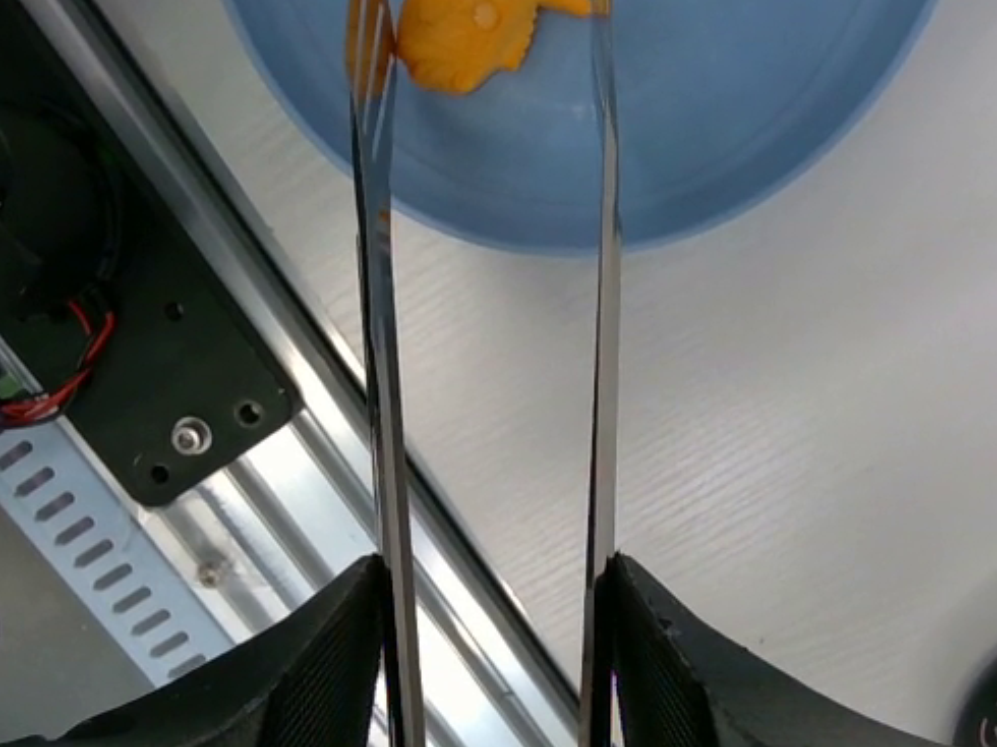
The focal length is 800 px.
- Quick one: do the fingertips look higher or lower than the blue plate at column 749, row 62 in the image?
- lower
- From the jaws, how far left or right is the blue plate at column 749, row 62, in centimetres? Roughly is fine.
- right: 7 cm
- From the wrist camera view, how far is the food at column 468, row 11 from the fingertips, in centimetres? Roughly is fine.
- 16 cm
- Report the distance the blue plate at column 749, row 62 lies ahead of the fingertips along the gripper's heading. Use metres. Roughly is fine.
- 0.15 m
